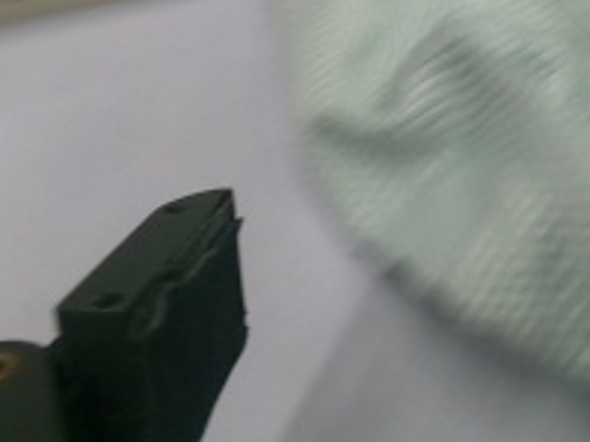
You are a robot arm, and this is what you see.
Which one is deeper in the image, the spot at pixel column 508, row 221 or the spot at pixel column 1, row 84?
The spot at pixel column 1, row 84.

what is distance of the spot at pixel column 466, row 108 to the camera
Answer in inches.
6.2 inches.

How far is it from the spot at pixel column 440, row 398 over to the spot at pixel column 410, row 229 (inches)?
1.6 inches.

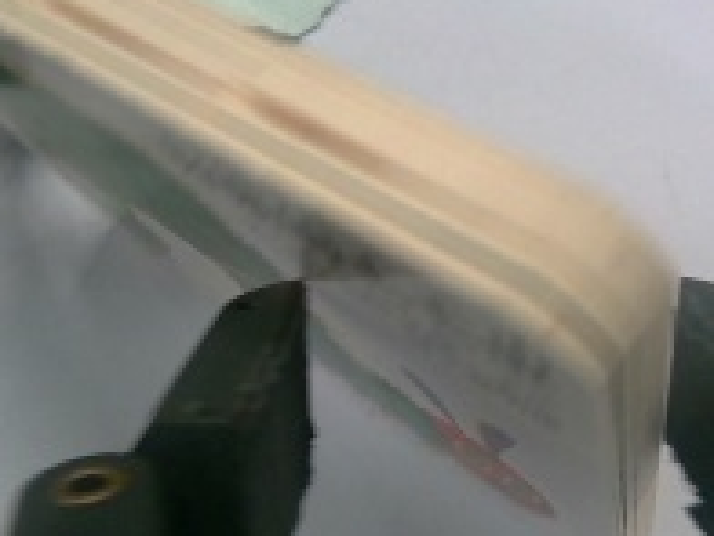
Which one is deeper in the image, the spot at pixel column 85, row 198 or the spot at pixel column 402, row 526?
The spot at pixel column 85, row 198.

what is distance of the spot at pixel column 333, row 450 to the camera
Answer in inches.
7.4 inches.

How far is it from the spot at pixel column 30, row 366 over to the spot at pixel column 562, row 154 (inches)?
6.6 inches.

